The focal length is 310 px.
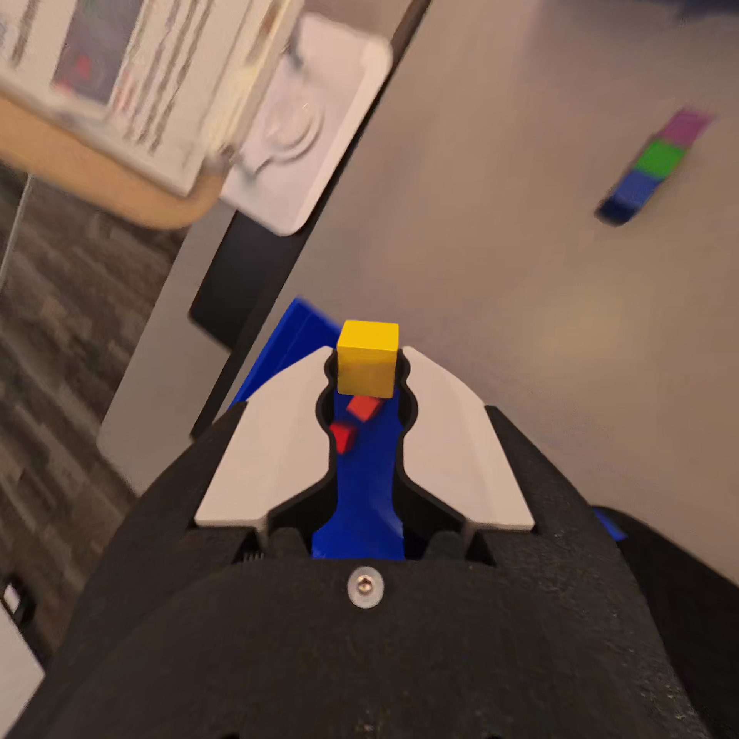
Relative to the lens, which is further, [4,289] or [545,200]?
[4,289]

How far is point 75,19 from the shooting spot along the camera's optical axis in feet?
0.569

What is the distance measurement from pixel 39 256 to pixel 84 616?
263.8 cm

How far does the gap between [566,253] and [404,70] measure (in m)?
0.261

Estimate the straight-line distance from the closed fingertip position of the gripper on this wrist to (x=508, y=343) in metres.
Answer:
0.207

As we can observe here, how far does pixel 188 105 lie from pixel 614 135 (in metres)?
0.345

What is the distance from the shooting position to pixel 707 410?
251 millimetres

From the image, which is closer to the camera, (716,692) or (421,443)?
(421,443)

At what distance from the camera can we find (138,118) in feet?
0.679

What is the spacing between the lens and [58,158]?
196mm

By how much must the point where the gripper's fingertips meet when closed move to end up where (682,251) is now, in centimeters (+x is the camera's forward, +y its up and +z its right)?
(11.1, 8.9, 25.9)

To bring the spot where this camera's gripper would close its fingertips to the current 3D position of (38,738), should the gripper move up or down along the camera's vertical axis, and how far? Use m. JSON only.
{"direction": "down", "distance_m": 0.053}

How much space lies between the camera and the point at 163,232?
1.441 metres

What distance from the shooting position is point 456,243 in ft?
1.032

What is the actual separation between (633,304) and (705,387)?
0.280 feet

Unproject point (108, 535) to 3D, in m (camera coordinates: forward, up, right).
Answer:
(1.593, -0.853, -1.342)

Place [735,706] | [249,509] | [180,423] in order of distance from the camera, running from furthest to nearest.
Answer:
[180,423]
[735,706]
[249,509]

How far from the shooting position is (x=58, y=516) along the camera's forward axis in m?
1.742

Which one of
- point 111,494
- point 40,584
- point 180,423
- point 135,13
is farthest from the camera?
point 40,584

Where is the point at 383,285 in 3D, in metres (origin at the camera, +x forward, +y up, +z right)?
(0.341, 0.093, 0.015)

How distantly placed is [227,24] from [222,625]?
0.326 meters

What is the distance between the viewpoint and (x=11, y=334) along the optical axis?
1.896 meters

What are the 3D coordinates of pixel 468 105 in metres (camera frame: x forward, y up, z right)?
(0.310, 0.263, 0.099)

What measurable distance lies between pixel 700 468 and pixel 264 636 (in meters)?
0.356

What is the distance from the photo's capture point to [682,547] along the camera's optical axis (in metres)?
0.257

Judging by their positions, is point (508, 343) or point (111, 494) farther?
point (111, 494)

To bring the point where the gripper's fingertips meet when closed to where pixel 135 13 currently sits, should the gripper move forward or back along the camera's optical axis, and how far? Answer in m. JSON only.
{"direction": "forward", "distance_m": 0.041}
